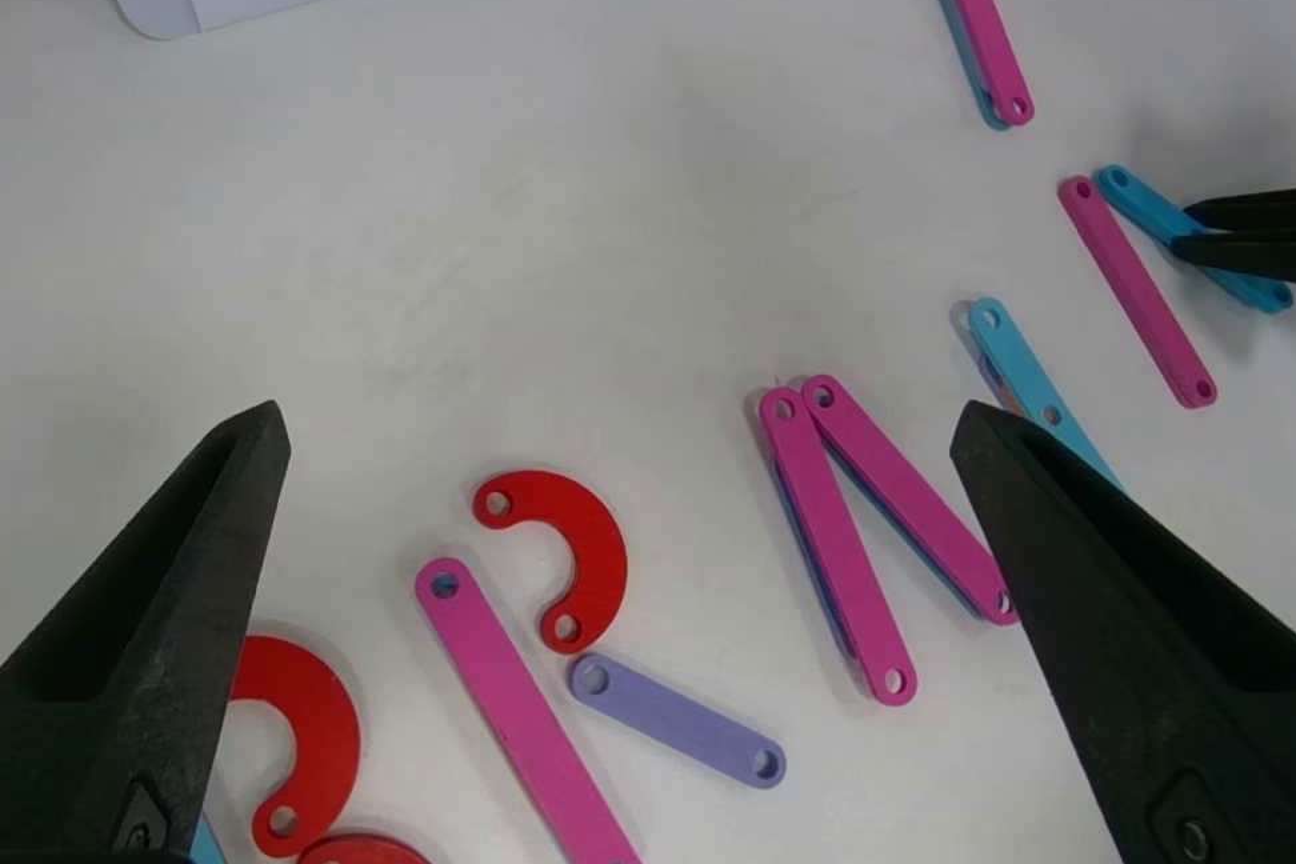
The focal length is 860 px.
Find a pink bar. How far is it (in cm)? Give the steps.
Position in the image: (1167, 342)
Edge pixels: (1068, 180), (1205, 406)
Size in pixels = √((1205 - 1068)² + (406 - 180)²) = 264 px
True size ≈ 12.6 cm
Distance = focal length · true size / size in pixels = 860 · 12.6 / 264 = 41.0 cm
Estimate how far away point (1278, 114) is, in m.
0.48
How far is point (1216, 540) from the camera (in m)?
0.39
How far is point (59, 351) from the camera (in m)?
0.29
